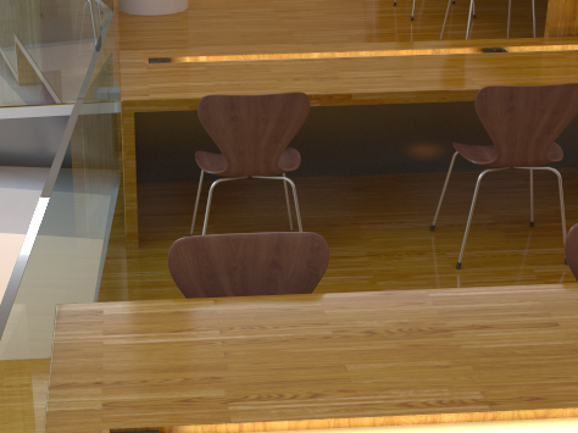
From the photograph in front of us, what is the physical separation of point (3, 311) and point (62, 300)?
780mm

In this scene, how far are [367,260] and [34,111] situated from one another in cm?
162

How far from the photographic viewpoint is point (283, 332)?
2348 mm

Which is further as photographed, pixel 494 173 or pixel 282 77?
pixel 494 173

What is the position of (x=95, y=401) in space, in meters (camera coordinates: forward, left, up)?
(2.06, 0.37, -0.36)

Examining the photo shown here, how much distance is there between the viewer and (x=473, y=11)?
632 cm

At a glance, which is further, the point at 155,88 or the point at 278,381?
the point at 155,88

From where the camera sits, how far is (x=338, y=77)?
4267mm

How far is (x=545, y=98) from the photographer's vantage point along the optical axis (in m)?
3.88

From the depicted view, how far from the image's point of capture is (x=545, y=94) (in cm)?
388

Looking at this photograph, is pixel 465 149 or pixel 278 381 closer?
pixel 278 381

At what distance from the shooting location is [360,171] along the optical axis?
4994 mm

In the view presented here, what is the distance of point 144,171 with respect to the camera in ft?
15.9

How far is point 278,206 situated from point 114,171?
0.72 metres

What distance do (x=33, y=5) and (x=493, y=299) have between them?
271 centimetres

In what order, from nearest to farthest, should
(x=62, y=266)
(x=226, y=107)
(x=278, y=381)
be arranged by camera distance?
(x=278, y=381), (x=62, y=266), (x=226, y=107)

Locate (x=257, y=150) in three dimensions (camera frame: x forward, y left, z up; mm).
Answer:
(3819, 111, 232)

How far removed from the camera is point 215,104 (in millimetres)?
3709

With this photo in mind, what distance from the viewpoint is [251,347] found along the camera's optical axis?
90.0 inches

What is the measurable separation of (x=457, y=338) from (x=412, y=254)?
1.87 m

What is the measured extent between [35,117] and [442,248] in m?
1.96

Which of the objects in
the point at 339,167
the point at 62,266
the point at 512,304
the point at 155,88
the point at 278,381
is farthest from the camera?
the point at 339,167

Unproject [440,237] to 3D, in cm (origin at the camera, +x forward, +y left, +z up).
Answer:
(436, -59, -8)
